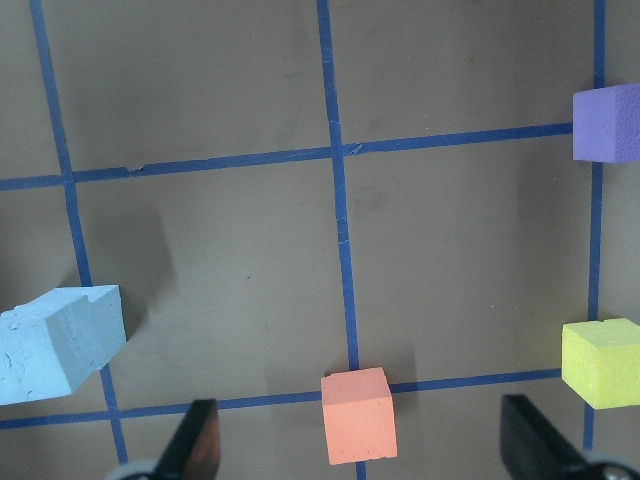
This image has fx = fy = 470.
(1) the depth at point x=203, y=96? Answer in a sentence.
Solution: The camera sees point x=203, y=96 at a depth of 40.6 centimeters.
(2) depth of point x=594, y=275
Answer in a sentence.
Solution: Judging by eye, point x=594, y=275 is 44.3 centimeters from the camera.
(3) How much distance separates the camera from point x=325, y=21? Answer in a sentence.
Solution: The scene depth at point x=325, y=21 is 39.5 centimeters.
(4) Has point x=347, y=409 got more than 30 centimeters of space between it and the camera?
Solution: Yes
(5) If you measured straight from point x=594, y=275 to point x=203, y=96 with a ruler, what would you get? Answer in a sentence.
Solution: The distance separating point x=594, y=275 and point x=203, y=96 is roughly 39.9 centimeters.
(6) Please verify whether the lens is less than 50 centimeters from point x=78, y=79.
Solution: Yes
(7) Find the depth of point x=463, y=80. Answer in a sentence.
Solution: From where the picture was taken, point x=463, y=80 is about 40.6 centimeters away.
